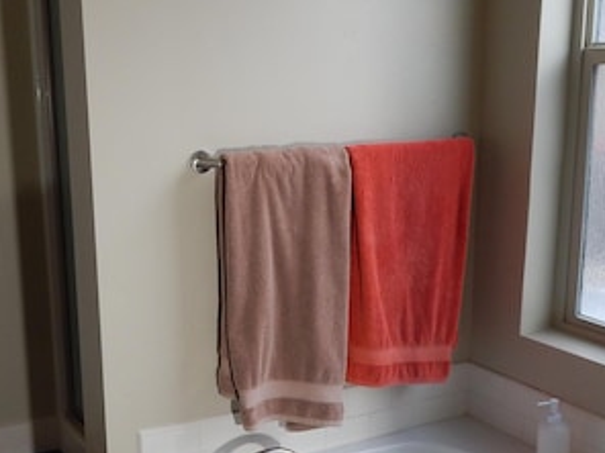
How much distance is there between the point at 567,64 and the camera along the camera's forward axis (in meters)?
2.26

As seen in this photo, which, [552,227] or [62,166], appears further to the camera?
[62,166]

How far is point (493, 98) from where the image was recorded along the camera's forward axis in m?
2.38

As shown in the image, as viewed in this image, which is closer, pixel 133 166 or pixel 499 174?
pixel 133 166

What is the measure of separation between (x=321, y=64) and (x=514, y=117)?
0.54 metres

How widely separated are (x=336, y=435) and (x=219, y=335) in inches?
19.5

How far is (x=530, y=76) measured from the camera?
2.25 meters

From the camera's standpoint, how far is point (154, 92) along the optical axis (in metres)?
1.88

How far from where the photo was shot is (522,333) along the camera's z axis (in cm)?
237

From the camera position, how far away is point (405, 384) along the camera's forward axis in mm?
2351

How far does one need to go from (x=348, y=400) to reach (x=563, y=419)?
54 cm

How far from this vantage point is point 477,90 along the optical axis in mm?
2412

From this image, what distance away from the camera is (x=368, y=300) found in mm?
2167

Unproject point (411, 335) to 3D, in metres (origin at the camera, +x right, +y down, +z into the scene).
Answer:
(0.28, 0.29, 2.29)

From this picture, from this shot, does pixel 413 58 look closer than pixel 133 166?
No

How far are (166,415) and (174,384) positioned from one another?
0.08 metres

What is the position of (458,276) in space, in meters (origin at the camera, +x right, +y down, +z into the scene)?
(0.41, 0.14, 2.34)

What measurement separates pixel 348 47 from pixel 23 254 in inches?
60.8

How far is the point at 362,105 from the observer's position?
2214 millimetres

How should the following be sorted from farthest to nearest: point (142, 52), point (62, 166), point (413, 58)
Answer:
1. point (62, 166)
2. point (413, 58)
3. point (142, 52)

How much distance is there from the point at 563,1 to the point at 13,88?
1.81 meters

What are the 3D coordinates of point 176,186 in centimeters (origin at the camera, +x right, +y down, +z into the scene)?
(-29, -9, 194)

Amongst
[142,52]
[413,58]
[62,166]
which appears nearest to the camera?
[142,52]
